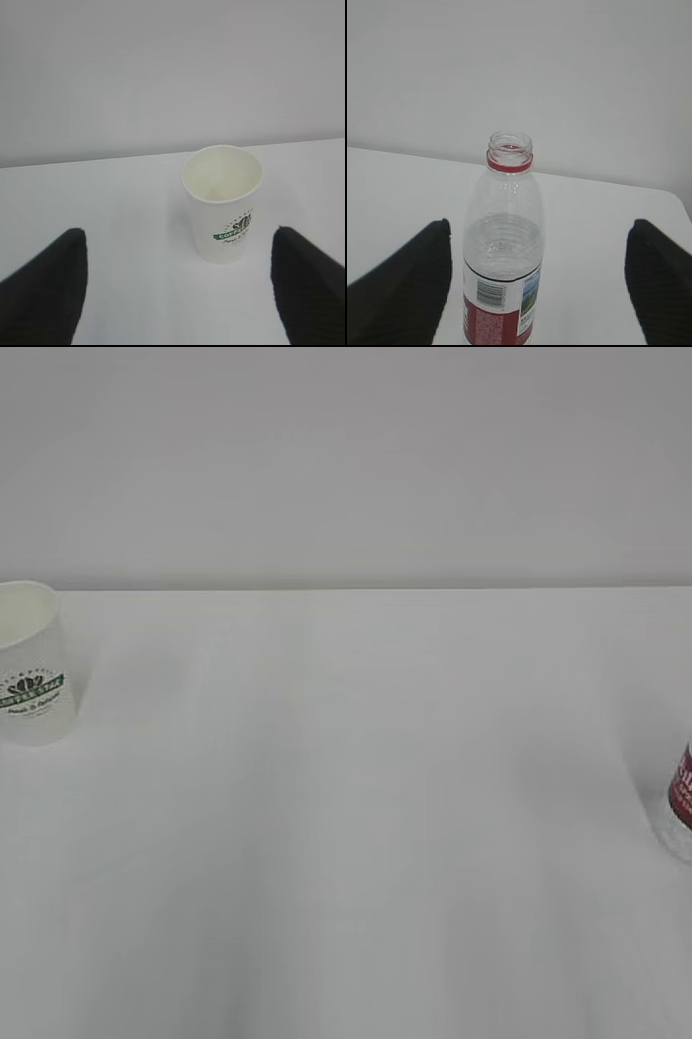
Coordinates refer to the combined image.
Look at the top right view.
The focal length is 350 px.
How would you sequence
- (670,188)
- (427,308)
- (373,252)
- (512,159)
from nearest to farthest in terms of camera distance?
1. (427,308)
2. (512,159)
3. (373,252)
4. (670,188)

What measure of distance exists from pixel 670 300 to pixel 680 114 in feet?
1.66

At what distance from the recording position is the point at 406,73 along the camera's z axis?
557mm

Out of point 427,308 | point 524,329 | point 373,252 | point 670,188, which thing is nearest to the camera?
point 427,308

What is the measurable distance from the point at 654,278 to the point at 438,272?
61 mm

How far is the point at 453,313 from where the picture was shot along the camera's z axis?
372 millimetres

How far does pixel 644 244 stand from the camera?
0.333 feet

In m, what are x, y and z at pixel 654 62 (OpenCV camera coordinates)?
(0.193, -0.157, 0.493)

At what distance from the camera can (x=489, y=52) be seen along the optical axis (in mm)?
520

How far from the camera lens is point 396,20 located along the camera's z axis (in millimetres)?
514

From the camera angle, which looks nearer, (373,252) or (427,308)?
(427,308)

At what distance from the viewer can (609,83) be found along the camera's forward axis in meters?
0.52

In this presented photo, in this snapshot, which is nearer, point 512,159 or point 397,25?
point 512,159

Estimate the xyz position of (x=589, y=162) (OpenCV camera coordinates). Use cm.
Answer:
(12.1, -1.8, 60.0)

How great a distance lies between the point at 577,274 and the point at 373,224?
268 mm

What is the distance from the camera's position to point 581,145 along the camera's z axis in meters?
0.58

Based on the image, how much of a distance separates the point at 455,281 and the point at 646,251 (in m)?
0.34

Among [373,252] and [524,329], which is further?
[373,252]

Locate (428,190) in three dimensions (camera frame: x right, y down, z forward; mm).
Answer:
(-136, 26, 543)

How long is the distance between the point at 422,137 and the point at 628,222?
0.37 m

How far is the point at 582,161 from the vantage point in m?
0.60

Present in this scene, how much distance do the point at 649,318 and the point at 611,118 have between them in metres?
0.48

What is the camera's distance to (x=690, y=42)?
46.8 cm
